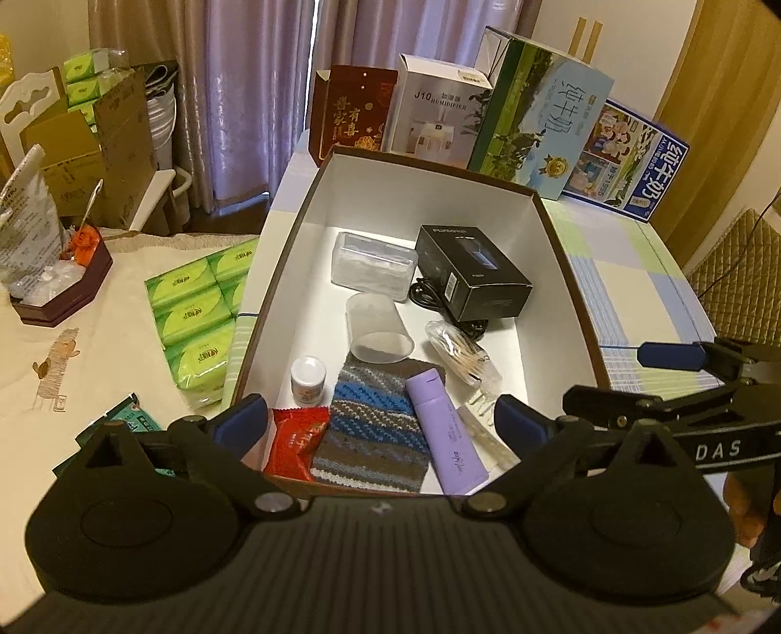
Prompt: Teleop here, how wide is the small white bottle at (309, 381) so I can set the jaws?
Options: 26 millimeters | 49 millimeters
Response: 26 millimeters

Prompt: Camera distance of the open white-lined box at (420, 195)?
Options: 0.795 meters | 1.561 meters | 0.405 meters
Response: 0.405 meters

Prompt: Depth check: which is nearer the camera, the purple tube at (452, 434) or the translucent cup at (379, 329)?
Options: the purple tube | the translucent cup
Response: the purple tube

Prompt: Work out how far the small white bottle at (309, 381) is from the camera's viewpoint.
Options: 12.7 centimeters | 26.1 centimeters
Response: 26.1 centimeters

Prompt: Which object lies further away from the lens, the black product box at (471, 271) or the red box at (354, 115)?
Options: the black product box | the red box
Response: the red box

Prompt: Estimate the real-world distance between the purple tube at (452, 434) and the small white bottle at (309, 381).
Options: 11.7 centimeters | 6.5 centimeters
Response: 11.7 centimeters

